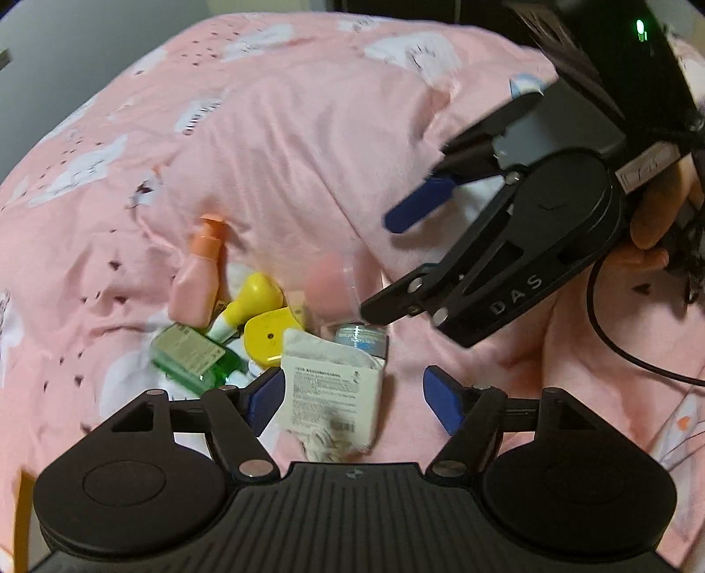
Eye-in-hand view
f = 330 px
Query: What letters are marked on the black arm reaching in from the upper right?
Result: The letters DAS
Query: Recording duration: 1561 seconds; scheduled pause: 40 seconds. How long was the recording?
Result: The recording lasted 1561 seconds.
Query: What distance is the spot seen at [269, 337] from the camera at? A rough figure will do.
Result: 25 cm
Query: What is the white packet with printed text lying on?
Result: The white packet is lying on the pink fabric.
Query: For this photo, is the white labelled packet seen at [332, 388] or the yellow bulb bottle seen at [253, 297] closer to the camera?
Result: The white labelled packet
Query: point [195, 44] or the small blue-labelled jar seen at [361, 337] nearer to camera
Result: The small blue-labelled jar seen at [361, 337]
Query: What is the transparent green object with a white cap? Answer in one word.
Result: Bottle
